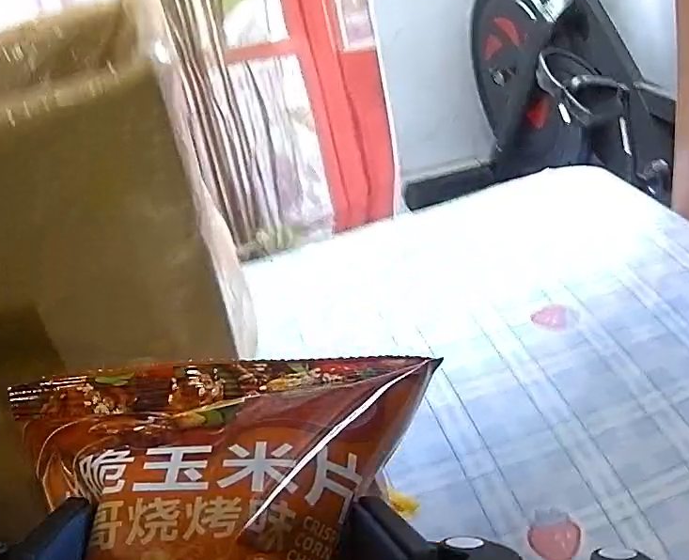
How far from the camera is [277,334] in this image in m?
0.437

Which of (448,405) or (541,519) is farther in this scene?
(448,405)

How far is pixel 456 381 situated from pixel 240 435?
10.05 inches

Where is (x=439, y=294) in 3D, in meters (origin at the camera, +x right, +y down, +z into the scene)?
(0.061, 0.009, 0.448)

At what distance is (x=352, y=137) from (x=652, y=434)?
0.512 meters

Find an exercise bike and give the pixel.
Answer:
(555, 44)

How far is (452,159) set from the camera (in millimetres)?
1764

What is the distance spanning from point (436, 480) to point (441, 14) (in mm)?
1501

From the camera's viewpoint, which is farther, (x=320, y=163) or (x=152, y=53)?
(x=320, y=163)

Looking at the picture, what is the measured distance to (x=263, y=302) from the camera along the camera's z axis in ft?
1.556

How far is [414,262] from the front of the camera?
0.487 meters

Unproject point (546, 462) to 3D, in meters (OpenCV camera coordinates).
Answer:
(0.098, 0.083, 0.315)

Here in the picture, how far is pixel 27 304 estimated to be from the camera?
0.705 feet

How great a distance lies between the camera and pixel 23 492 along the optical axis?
248mm

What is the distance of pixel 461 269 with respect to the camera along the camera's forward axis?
470 mm

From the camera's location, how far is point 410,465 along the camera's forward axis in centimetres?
32.8

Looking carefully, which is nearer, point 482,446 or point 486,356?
point 482,446

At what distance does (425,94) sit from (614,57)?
655 mm
